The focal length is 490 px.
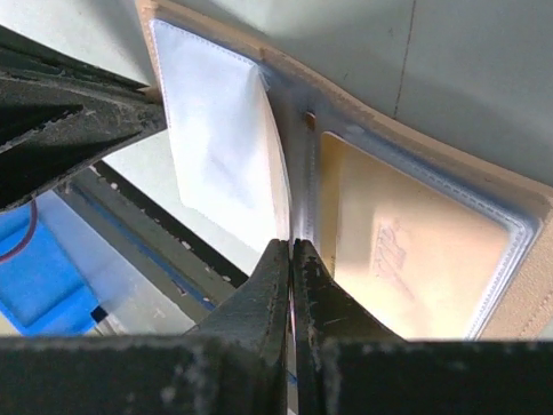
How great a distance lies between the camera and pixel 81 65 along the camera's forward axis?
0.618 ft

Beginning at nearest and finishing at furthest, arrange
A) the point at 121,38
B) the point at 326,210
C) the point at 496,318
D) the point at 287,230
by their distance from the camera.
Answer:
the point at 496,318, the point at 326,210, the point at 287,230, the point at 121,38

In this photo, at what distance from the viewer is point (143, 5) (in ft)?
0.563

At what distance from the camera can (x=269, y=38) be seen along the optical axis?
0.461 feet

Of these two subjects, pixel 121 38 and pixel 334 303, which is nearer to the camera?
pixel 334 303

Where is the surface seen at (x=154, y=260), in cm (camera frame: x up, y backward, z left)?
(-3.9, -37.6, 9.1)

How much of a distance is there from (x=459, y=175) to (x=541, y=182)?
0.018 metres

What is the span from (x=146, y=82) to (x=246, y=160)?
6.7cm

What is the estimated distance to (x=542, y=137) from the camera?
99 mm

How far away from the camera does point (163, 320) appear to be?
508 millimetres

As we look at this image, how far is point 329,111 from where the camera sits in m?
0.136

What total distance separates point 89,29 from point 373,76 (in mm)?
154

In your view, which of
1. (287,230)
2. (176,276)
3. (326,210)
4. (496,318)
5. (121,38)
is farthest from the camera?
(176,276)

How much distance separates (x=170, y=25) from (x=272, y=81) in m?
0.043

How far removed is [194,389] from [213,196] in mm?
181

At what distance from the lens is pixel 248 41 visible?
145 mm

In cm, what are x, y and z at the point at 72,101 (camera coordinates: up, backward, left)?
(3.9, -18.3, 7.5)

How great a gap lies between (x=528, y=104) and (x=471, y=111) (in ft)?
0.043

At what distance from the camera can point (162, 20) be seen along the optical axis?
16.5 cm

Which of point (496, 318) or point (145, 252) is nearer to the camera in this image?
point (496, 318)

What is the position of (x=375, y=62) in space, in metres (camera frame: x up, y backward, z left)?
(0.035, -0.118, -0.024)

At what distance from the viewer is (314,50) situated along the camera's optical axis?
0.130 m

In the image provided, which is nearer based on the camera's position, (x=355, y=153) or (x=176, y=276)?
(x=355, y=153)
